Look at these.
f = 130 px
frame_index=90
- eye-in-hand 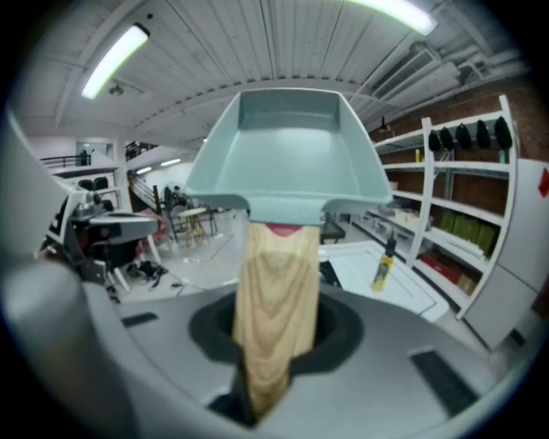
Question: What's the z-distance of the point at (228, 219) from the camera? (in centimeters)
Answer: 421

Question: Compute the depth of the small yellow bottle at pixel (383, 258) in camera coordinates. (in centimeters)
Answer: 36

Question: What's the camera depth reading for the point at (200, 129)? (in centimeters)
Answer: 297

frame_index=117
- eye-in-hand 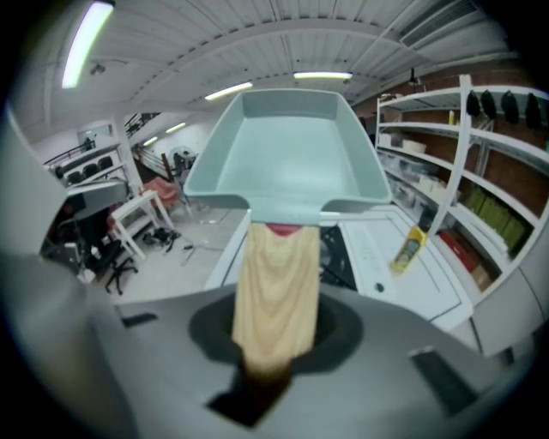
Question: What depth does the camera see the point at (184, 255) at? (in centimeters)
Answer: 146

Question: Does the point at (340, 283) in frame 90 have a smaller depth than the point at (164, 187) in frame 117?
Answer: yes

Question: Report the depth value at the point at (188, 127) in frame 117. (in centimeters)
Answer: 431

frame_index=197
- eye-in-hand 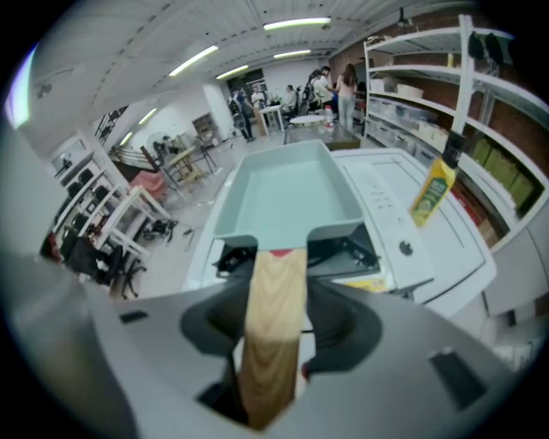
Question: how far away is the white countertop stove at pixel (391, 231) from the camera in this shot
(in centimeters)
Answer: 14

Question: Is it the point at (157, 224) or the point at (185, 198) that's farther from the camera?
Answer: point at (185, 198)

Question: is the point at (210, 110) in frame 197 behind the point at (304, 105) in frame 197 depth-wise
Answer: yes

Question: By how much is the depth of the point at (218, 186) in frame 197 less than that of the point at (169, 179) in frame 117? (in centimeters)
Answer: 265

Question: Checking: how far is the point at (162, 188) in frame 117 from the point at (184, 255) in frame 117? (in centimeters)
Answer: 228

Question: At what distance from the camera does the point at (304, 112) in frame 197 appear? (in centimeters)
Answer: 237

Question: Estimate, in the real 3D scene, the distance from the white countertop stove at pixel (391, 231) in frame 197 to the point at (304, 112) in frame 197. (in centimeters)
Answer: 325

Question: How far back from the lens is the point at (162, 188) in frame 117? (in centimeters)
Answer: 252

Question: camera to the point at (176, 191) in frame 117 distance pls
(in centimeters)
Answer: 262

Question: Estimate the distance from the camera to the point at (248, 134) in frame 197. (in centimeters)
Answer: 353

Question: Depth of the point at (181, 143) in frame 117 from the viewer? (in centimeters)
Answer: 471

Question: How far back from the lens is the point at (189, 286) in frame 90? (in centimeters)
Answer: 137

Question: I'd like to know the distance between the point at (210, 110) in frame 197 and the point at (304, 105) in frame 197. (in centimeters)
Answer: 357

